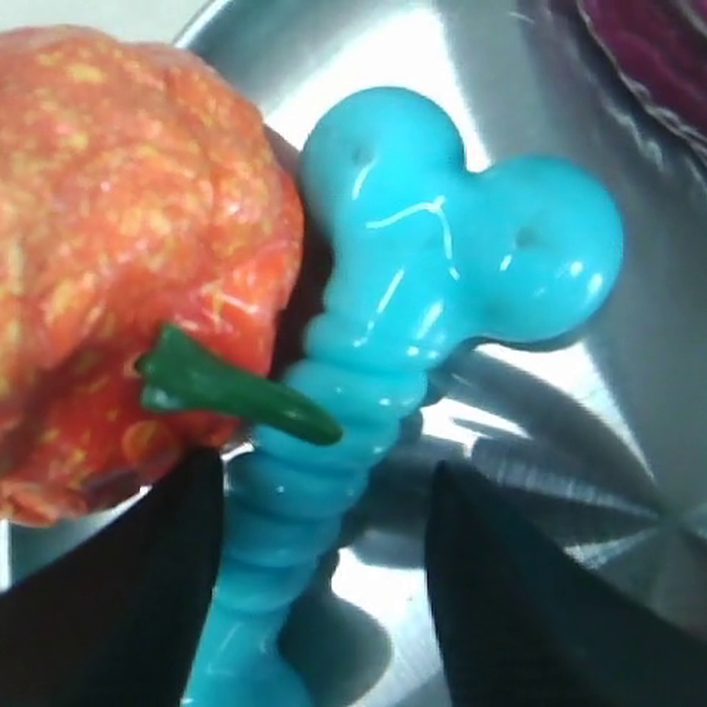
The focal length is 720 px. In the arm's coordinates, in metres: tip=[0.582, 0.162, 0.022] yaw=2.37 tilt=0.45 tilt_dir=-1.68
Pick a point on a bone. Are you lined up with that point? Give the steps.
Bone: pixel (355, 383)
Going straight down, the gripper lands at: (320, 530)
Offset right in the image ≈ 0.007 m
Offset up in the image ≈ 0.025 m
Image right, in the arm's axes = (cos(yaw), sin(yaw)) = (cos(2.37), sin(2.37)) = (-0.717, 0.697)
Image up, in the arm's axes = (-sin(yaw), cos(yaw)) = (-0.697, -0.717)
Move = offset right × image right + offset up × image up = 0.007 × (-0.717, 0.697) + 0.025 × (-0.697, -0.717) = (-0.022, -0.013) m
Goal = tip + move = (0.582, 0.162) + (-0.022, -0.013) = (0.560, 0.149) m
Length of the move = √((-0.022)² + (-0.013)²) = 0.026 m
Lined up (within 0.02 m)? 0.026 ≥ 0.02, so no
